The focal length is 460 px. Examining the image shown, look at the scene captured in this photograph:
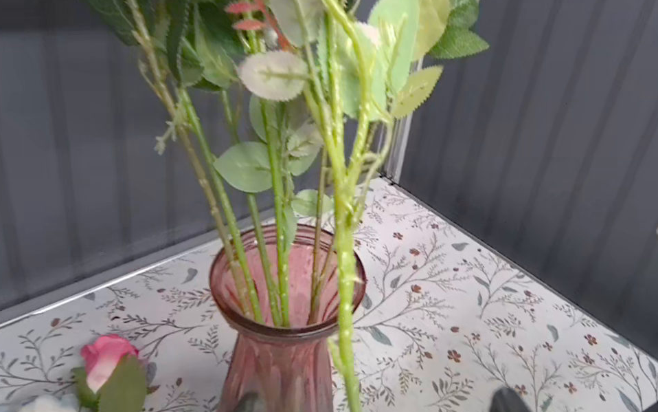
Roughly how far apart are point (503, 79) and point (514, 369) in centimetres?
39.3

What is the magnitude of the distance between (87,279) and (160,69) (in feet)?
1.386

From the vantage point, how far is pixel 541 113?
0.656 meters

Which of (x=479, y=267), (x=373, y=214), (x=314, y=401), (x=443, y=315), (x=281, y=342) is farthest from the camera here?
(x=373, y=214)

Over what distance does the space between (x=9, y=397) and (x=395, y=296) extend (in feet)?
1.329

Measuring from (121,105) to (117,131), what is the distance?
0.030 meters

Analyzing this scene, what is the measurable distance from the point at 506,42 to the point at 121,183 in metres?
0.564

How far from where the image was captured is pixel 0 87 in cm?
45.6

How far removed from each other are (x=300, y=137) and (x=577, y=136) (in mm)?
500

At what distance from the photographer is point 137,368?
1.500 ft

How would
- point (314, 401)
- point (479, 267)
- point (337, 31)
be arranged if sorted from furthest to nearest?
point (479, 267) > point (314, 401) > point (337, 31)

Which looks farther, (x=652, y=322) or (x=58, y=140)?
(x=652, y=322)

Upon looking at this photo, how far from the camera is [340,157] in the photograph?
171 mm

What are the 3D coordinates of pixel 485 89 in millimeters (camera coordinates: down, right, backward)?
(-177, 256, -715)

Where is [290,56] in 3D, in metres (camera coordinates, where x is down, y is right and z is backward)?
(-0.053, -0.014, -0.172)

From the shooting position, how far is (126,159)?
1.877 ft

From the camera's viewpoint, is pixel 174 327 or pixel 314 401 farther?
pixel 174 327

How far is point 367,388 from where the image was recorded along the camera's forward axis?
0.507 metres

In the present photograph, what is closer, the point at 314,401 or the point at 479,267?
the point at 314,401

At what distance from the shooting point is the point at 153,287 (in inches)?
23.12

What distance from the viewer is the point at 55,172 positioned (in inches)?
20.79

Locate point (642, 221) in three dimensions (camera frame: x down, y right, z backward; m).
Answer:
(0.019, 0.428, -0.593)

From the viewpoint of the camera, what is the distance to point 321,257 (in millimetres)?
339
